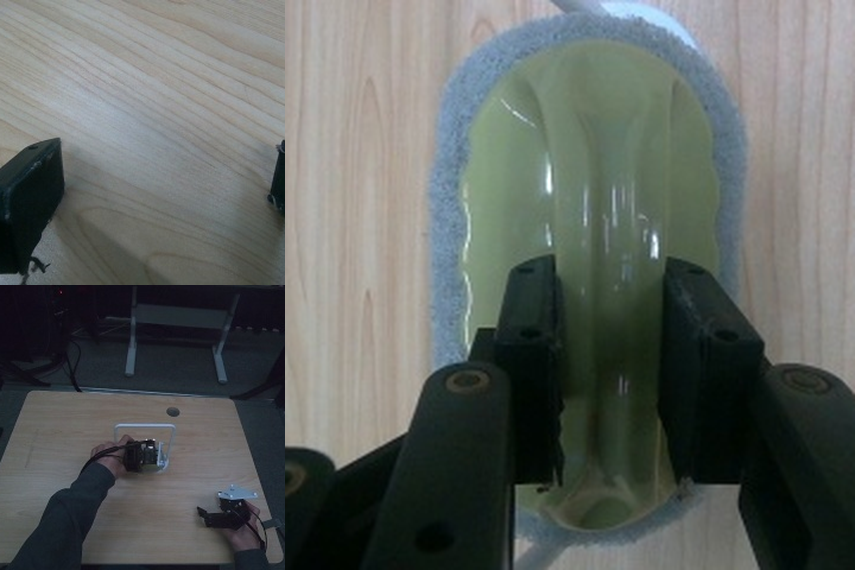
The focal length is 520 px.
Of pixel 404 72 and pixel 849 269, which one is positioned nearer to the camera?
pixel 849 269

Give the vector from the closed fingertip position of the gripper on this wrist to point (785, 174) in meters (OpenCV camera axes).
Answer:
(0.058, -0.041, 0.044)

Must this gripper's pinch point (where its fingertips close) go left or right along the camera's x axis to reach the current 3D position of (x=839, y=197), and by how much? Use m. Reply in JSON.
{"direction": "right", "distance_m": 0.071}

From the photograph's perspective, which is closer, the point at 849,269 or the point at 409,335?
the point at 849,269

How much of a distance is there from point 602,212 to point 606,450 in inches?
1.74

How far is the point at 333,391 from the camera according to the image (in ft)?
0.851

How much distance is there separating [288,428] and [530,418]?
10.10 inches

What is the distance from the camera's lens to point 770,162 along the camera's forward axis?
159 millimetres

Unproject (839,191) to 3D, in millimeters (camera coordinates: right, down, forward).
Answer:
(78, -27, 151)

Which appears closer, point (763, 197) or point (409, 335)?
point (763, 197)

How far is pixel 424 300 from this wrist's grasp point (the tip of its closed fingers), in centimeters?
13.4

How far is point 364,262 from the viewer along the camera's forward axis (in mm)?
242

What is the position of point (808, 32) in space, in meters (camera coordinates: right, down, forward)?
(0.070, -0.074, 0.152)

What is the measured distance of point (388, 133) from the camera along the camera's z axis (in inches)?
9.06

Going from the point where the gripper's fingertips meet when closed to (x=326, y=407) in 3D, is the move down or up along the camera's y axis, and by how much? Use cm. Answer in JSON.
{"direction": "down", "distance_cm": 5.6}

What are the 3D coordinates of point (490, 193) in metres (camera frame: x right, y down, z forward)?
(-0.017, -0.020, 0.110)

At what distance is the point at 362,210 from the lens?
0.241 m

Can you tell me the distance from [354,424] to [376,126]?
0.473ft

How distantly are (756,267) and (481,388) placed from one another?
0.382ft

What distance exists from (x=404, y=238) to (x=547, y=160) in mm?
145

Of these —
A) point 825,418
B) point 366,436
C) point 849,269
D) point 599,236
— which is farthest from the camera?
point 366,436

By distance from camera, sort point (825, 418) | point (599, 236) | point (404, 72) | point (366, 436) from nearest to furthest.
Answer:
point (825, 418), point (599, 236), point (404, 72), point (366, 436)

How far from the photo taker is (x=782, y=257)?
15.9 centimetres

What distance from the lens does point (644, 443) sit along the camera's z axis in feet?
0.319

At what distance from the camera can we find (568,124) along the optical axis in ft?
0.312

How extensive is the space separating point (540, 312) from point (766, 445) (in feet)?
0.127

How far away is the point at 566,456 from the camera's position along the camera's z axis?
3.82 inches
